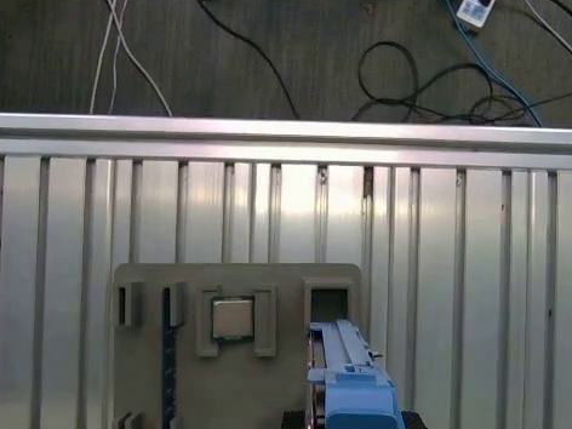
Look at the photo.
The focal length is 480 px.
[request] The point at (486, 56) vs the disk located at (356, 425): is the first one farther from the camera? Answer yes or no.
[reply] yes
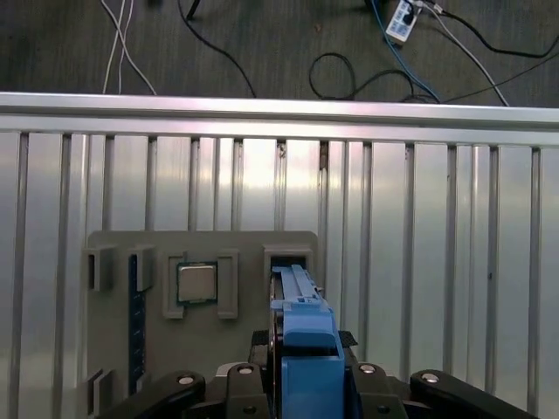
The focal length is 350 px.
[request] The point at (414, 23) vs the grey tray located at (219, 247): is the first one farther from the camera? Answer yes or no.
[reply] yes
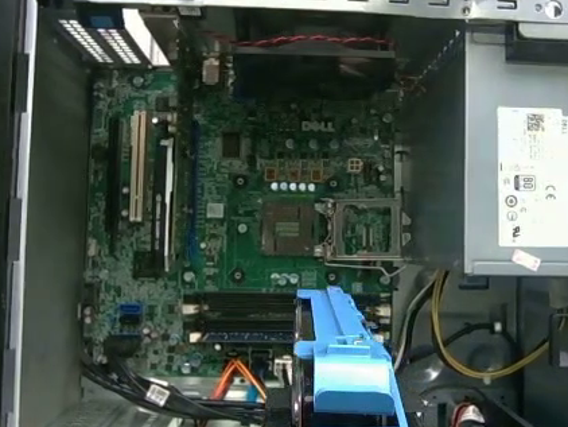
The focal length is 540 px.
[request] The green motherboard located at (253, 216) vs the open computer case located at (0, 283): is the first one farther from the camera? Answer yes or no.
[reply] yes
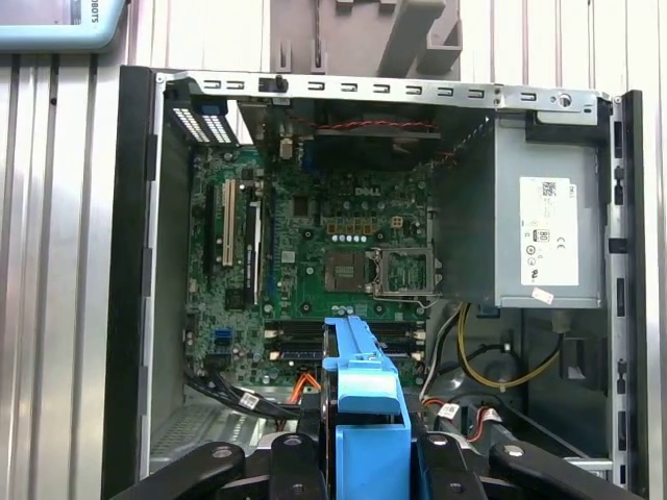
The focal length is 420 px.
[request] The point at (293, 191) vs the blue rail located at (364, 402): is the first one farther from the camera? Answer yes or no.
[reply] yes
